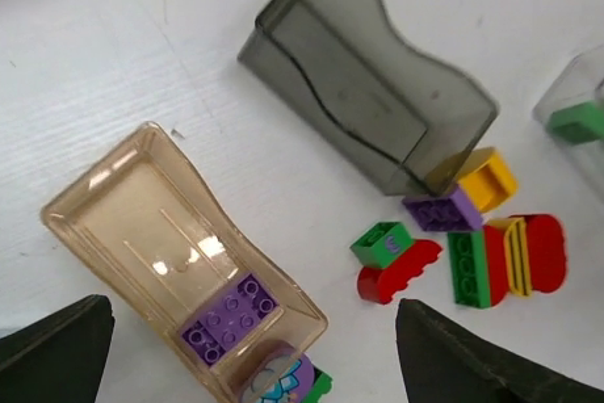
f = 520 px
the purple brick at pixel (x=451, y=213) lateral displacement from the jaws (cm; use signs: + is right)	+13.1
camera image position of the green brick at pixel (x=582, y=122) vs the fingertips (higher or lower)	higher
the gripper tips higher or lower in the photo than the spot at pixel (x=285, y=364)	higher
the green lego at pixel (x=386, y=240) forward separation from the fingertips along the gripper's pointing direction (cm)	15.5
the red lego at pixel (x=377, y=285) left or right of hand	right
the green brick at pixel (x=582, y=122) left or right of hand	right
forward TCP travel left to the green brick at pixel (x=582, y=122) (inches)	10.2
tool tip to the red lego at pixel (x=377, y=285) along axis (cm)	13.1
